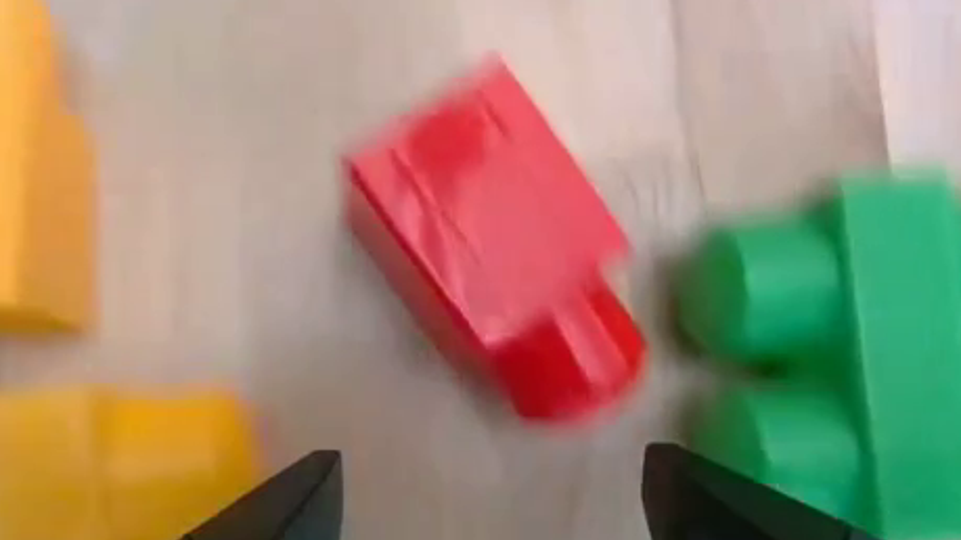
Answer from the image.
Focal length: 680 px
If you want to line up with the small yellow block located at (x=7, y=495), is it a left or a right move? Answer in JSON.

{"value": "left"}

